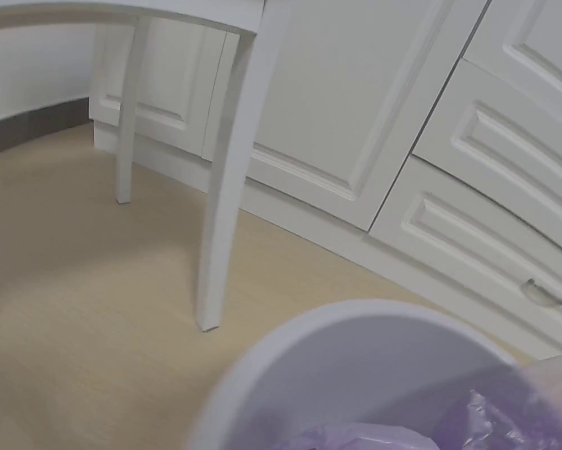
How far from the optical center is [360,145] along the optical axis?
531 mm

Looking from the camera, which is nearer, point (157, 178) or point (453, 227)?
point (453, 227)

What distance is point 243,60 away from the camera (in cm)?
23.3

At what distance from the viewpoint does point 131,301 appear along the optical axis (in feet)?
1.306

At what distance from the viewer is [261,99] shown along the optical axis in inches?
9.98

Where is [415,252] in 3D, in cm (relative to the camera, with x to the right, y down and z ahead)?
(27.2, 4.8, 55.8)

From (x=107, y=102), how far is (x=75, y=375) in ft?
2.270

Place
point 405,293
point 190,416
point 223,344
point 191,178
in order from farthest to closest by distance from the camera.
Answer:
point 191,178 → point 405,293 → point 223,344 → point 190,416

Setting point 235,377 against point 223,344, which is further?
point 223,344

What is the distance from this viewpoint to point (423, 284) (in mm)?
582

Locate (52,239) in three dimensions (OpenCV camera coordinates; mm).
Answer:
(-406, 3, 463)

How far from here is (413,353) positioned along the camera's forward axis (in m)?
0.163

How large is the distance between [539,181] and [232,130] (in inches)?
19.89

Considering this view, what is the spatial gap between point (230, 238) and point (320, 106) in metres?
0.334

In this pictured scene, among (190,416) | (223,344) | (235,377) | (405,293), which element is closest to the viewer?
(235,377)

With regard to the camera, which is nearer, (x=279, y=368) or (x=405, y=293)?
(x=279, y=368)

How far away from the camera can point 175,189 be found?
70.6 cm

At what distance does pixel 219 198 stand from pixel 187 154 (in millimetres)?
460

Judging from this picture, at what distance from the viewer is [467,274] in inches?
20.62

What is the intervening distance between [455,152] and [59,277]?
671 mm

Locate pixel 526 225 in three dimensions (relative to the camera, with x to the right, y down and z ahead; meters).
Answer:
(0.450, -0.026, 0.441)

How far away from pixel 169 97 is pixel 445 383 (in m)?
0.724

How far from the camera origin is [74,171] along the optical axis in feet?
2.217
